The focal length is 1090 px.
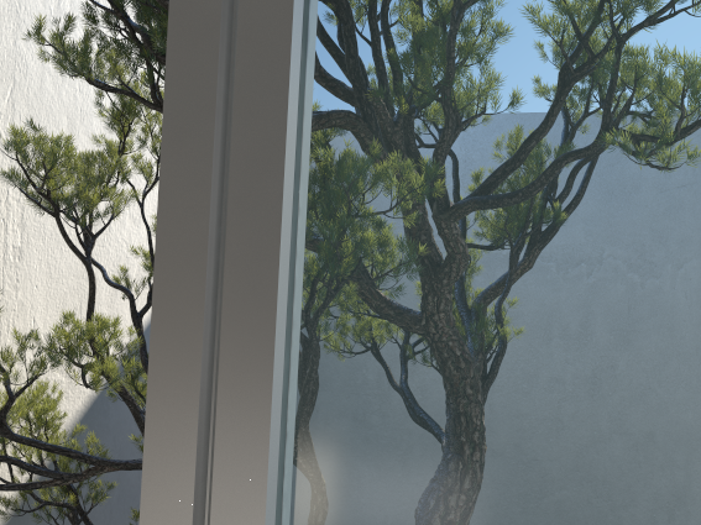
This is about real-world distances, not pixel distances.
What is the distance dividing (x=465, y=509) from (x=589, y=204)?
0.10 meters

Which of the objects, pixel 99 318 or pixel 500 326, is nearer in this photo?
pixel 500 326

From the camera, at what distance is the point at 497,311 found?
33 cm

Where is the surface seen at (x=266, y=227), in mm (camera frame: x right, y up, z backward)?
(-25, 10, -340)

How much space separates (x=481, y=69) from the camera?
1.11ft

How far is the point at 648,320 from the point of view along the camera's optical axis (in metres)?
0.31

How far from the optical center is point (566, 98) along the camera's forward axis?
1.08ft

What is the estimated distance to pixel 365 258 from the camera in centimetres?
34

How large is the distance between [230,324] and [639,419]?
13 centimetres

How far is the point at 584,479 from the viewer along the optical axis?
0.31 m

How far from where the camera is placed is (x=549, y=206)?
326 mm

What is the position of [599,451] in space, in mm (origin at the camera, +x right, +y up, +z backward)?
(72, -55, -311)

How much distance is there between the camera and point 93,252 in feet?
15.1

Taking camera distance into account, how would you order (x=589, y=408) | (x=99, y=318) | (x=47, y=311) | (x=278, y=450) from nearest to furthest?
1. (x=589, y=408)
2. (x=278, y=450)
3. (x=99, y=318)
4. (x=47, y=311)

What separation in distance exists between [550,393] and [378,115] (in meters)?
0.10

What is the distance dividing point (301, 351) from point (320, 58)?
9 cm

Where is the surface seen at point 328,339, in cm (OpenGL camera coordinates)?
(-1, -2, -34)

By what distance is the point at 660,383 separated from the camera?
12.1 inches

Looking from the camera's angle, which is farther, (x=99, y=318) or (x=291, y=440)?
(x=99, y=318)

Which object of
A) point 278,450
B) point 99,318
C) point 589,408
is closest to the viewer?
point 589,408

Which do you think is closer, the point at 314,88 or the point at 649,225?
the point at 649,225

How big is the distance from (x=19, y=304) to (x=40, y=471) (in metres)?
1.19
